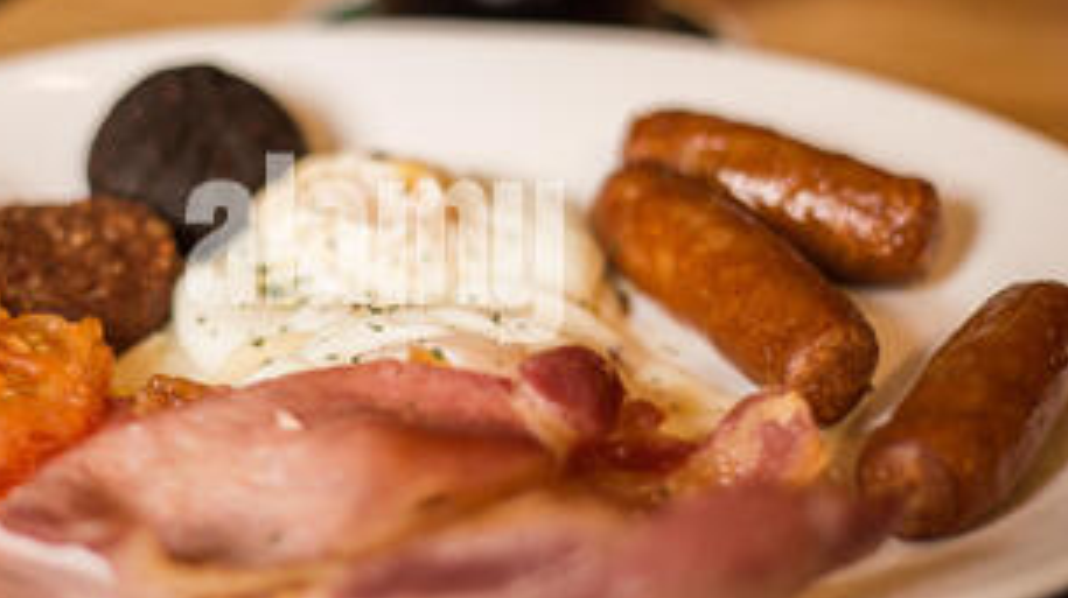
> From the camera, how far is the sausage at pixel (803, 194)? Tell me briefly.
Around 51.6 centimeters.
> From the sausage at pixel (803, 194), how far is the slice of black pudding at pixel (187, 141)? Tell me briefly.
Straight line: 13.2 centimeters.
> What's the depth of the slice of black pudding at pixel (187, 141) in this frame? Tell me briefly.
Close to 54.1 centimeters.
